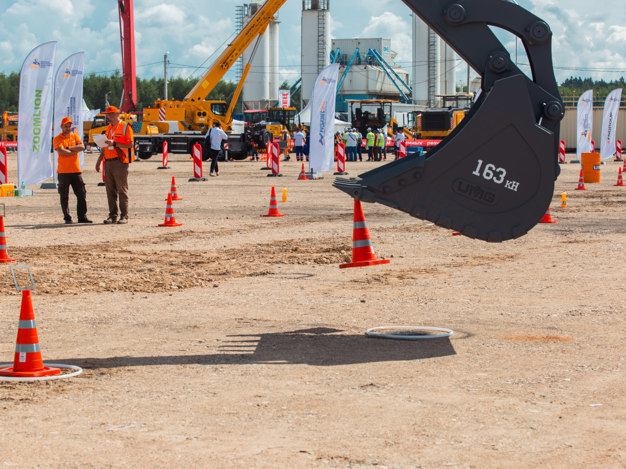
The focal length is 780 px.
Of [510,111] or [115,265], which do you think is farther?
[115,265]

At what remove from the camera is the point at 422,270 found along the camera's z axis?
1015cm

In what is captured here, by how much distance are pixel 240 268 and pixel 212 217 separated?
5.97 m

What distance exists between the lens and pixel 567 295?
8496 mm

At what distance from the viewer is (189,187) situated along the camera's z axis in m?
24.1

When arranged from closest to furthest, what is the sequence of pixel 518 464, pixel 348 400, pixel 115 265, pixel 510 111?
pixel 518 464 < pixel 348 400 < pixel 510 111 < pixel 115 265

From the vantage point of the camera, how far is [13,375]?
546cm

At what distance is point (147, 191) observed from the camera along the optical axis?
22502mm

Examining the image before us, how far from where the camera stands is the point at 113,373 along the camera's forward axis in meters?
5.65

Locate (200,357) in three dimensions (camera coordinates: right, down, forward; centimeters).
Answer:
(-88, 97, 611)

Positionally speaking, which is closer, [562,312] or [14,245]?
[562,312]

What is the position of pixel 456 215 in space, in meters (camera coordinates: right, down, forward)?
(1.23, -0.17, 6.70)

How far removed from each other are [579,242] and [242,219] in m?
6.55

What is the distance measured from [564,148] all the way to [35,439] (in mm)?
26276

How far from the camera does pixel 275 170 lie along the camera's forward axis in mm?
29863

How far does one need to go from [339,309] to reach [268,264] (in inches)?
110

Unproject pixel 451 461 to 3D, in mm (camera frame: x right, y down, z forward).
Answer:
(712, 1164, 4011)

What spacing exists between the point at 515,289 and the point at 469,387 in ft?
12.5

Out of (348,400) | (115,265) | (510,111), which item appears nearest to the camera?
(348,400)

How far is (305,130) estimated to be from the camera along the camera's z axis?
177 ft

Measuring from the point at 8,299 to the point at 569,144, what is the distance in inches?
2172

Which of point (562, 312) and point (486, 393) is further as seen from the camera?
point (562, 312)

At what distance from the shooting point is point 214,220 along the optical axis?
15.5 m
